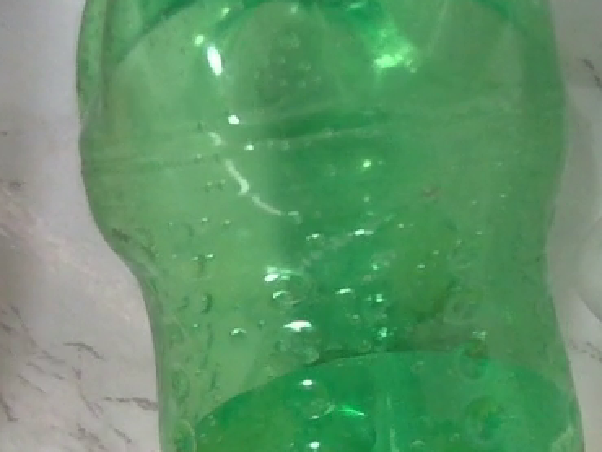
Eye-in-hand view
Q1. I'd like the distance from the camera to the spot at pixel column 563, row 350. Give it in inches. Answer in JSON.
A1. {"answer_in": 4.6}

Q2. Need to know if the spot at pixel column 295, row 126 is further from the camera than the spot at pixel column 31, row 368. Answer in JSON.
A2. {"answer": false}

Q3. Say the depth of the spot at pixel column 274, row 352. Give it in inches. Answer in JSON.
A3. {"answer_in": 3.0}

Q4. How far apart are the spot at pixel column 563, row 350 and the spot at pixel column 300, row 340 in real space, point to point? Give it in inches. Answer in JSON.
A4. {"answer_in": 2.6}

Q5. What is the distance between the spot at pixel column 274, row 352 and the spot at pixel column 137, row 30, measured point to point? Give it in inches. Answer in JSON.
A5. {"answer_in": 1.6}

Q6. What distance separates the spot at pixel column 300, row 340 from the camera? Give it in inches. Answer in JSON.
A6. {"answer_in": 3.0}

